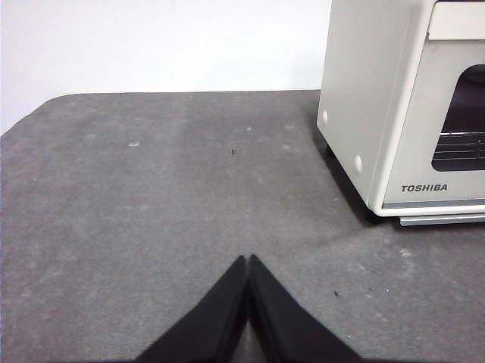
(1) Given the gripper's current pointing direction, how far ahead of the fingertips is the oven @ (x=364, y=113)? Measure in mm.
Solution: Roughly 218 millimeters.
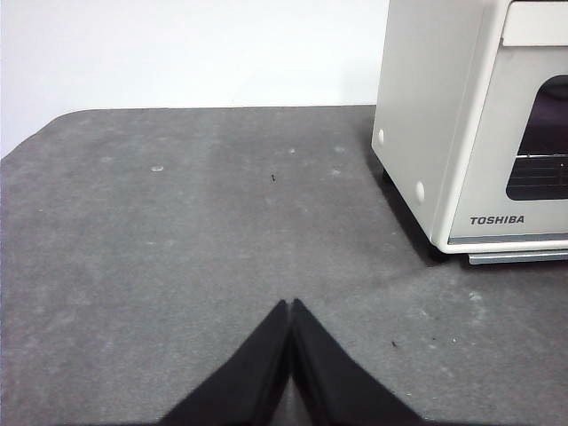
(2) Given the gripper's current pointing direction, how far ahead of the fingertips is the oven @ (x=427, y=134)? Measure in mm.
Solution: Roughly 216 millimeters.
